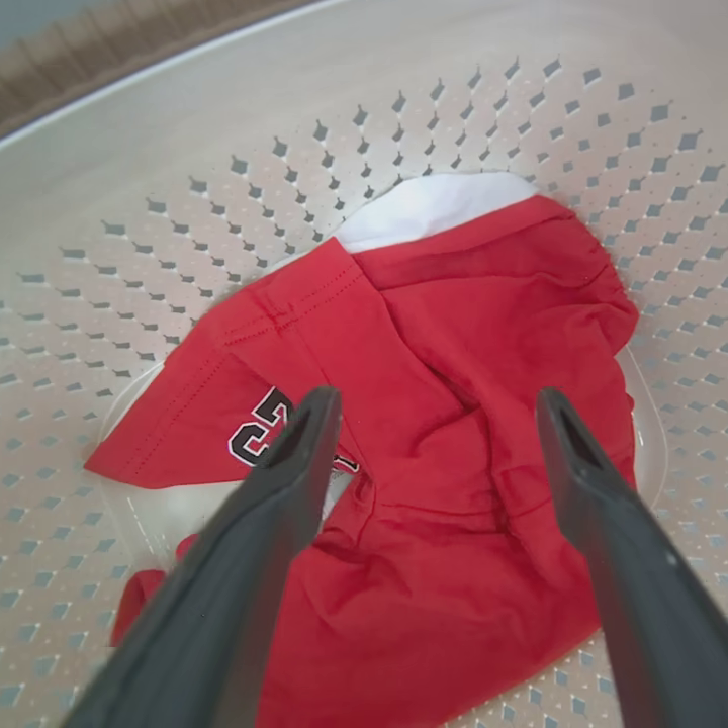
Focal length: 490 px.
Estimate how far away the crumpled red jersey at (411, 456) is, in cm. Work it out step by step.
True span ≈ 18.3 cm
Endpoints: (285, 266), (550, 665)
Span in pixels = √((550 - 285)² + (665 - 266)²) = 479 px
Distance = focal length × true span / span in pixels = 490 × 18.3 / 479 = 18.7 cm
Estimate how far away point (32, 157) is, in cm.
10.2
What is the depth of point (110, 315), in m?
0.17
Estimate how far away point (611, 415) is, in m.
0.20
